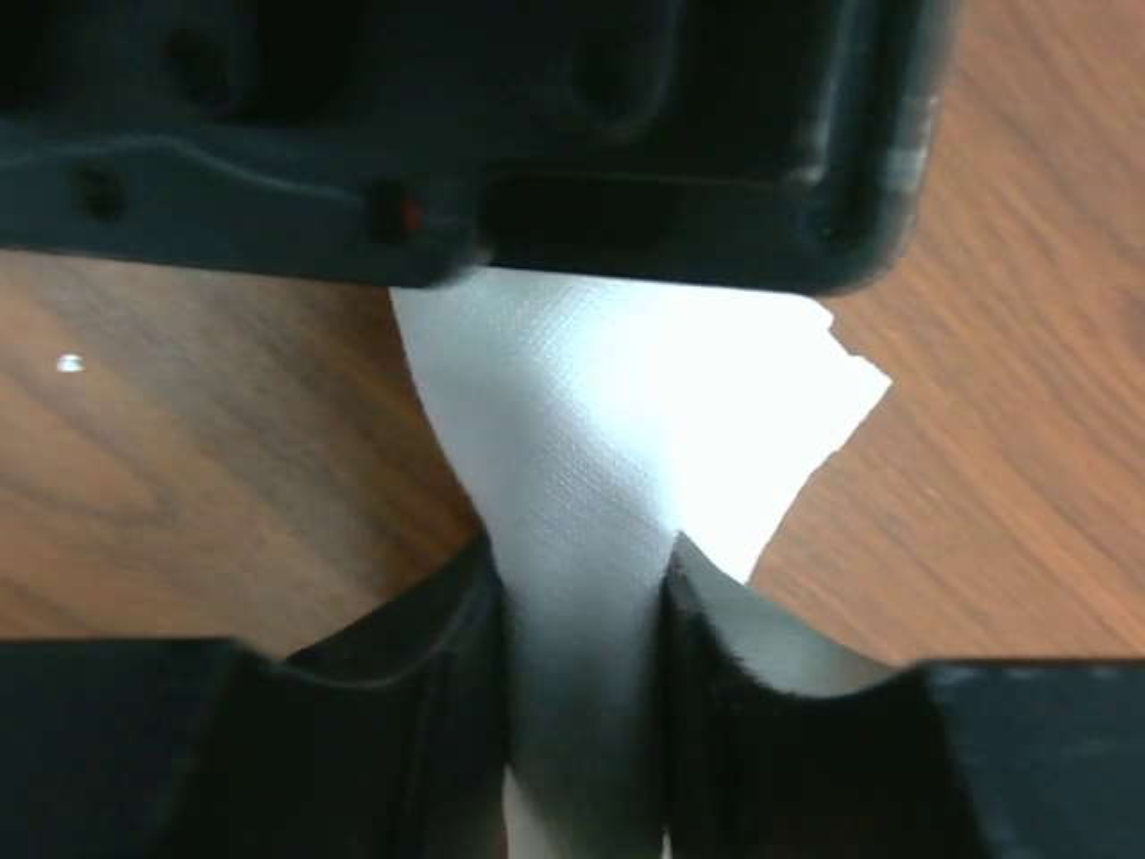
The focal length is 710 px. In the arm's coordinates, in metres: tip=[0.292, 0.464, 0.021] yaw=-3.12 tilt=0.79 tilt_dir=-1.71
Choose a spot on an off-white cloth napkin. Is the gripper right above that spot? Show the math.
Off-white cloth napkin: at (614, 416)
Where the gripper would land: (580, 525)
Error right in the picture ≈ 0.001 m
Error up in the picture ≈ 0.026 m
Picture right, in the arm's axes = (cos(yaw), sin(yaw)) = (cos(-3.12), sin(-3.12)) = (-1.000, -0.022)
Picture up, in the arm's axes = (-sin(yaw), cos(yaw)) = (0.022, -1.000)
Move = error right * picture right + error up * picture up = 0.001 * (-1.000, -0.022) + 0.026 * (0.022, -1.000) = (0.000, -0.026) m
Goal = tip + move = (0.292, 0.464) + (0.000, -0.026) = (0.292, 0.438) m
Distance to move = sqrt(0.000^2 + (-0.026)^2) = 0.026 m
Lined up (within 0.02 m)? 0.026 >= 0.02, so no
